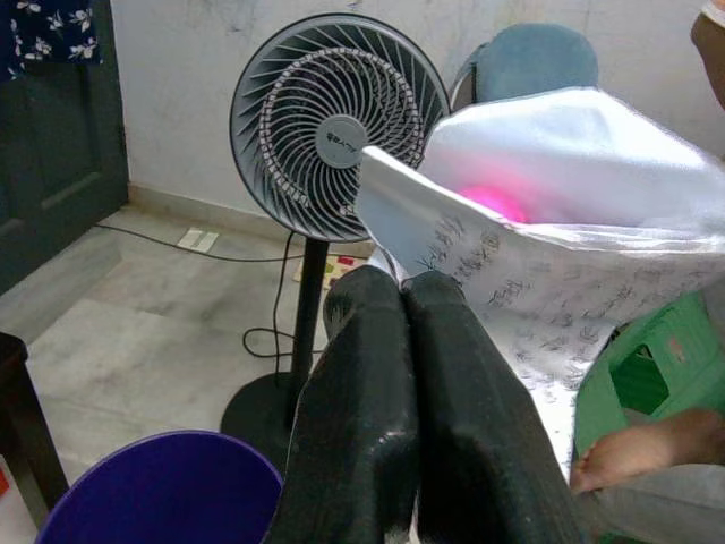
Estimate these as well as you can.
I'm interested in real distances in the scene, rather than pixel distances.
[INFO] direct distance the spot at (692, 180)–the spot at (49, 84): 131.0 cm
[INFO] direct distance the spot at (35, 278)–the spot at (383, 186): 131.0 cm
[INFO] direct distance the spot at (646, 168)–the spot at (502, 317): 5.0 cm
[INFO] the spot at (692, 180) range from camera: 10.6 cm
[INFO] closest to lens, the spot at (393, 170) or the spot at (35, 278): the spot at (393, 170)
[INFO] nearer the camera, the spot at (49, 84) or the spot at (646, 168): the spot at (646, 168)
